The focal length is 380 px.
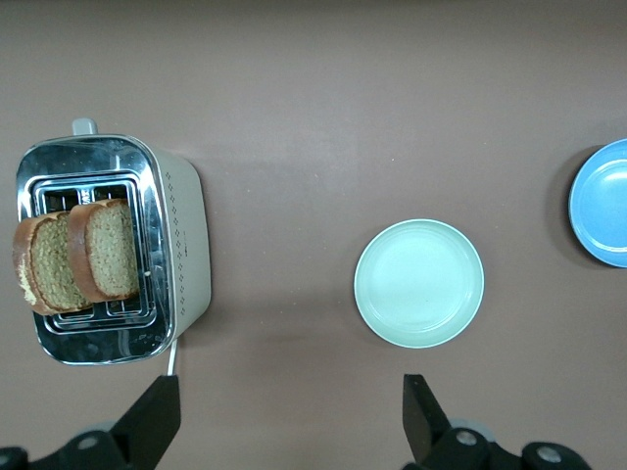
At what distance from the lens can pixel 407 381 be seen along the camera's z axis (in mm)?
146

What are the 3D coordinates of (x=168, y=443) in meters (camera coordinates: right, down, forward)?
(-0.054, 0.075, 0.139)

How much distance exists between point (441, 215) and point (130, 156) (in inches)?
17.25

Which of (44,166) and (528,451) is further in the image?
(44,166)

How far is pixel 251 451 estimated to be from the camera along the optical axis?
610 mm

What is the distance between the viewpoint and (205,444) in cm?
60.7

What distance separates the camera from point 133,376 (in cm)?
59.7

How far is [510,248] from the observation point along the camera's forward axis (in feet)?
1.955

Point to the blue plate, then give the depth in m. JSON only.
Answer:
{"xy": [602, 205], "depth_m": 0.586}

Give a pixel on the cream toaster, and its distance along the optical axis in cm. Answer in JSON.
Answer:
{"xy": [187, 246], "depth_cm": 47.1}

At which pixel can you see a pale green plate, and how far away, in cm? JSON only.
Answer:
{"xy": [418, 284], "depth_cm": 59.1}

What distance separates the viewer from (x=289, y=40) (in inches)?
22.32

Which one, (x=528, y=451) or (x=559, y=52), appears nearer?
(x=528, y=451)

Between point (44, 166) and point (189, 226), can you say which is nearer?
point (44, 166)

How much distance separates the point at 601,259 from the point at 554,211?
0.099 m

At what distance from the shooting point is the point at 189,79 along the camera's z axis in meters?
0.568

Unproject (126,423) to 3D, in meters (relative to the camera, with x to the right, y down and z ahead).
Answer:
(-0.058, 0.057, 0.115)

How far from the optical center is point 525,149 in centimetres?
58.6

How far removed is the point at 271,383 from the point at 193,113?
437mm

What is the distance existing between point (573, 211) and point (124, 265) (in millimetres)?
625
